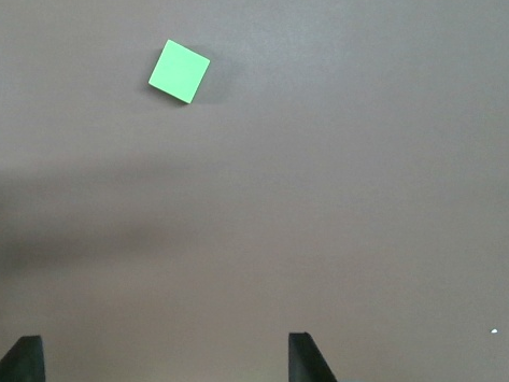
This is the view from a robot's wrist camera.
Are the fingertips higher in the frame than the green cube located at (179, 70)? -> No.
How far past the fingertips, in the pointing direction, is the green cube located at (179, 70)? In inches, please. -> The green cube located at (179, 70) is 15.4 inches ahead.
